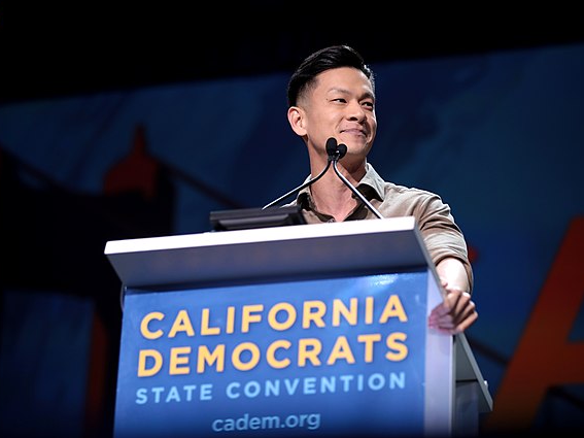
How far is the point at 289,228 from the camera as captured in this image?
11.2 ft

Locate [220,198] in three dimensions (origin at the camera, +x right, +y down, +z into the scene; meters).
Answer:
(-0.27, -0.08, 8.55)

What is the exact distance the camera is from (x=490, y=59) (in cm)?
814

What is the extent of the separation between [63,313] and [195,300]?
17.2 ft

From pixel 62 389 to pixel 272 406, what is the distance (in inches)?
203

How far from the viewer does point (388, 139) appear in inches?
322

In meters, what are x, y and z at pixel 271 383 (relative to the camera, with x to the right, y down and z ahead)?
(-0.03, 0.25, 3.35)

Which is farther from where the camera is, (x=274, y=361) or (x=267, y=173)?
(x=267, y=173)

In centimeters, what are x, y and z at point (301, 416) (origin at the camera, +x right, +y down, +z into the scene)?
(1, 29, 328)

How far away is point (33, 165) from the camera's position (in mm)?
9144

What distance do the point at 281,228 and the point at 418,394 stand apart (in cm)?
39

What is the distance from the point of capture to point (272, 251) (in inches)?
135

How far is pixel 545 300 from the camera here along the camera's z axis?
7.56 meters

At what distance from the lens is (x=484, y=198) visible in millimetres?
7798

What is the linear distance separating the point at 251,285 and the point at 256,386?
209 mm

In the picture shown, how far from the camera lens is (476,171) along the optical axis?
7896 mm

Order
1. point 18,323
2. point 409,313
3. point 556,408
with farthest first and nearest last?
point 18,323, point 556,408, point 409,313

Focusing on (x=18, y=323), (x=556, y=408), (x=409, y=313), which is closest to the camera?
(x=409, y=313)

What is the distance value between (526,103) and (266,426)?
477cm

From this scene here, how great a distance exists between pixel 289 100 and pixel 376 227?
7.94 ft

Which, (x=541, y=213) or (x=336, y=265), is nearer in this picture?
(x=336, y=265)

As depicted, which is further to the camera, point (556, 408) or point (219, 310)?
point (556, 408)

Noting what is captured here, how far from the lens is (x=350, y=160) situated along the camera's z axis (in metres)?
5.25
